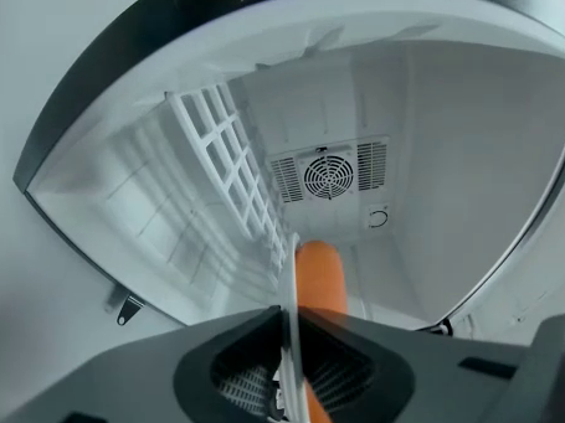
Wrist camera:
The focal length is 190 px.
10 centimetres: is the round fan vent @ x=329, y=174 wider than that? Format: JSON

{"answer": false}

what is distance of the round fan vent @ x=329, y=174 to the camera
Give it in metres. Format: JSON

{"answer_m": 0.297}

